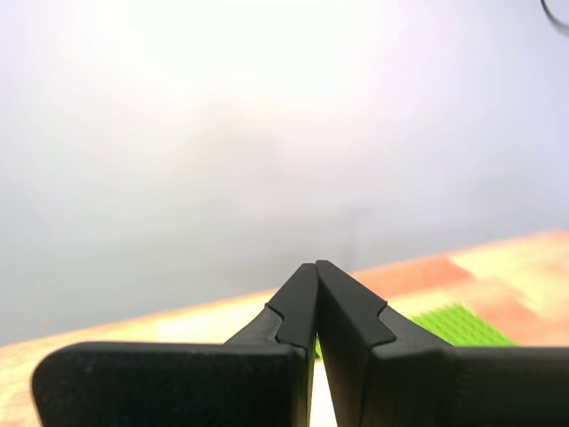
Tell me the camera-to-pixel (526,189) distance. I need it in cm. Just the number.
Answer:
149.4
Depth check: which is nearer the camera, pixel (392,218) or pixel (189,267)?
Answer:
pixel (189,267)
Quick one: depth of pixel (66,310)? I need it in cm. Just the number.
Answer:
97.8
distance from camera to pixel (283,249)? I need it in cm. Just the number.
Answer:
117.1
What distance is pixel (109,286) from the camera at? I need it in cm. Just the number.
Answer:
100.1
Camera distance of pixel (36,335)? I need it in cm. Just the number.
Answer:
97.1
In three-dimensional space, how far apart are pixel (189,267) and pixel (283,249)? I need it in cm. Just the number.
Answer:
30.6
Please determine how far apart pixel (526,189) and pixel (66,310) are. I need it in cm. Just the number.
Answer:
178.3
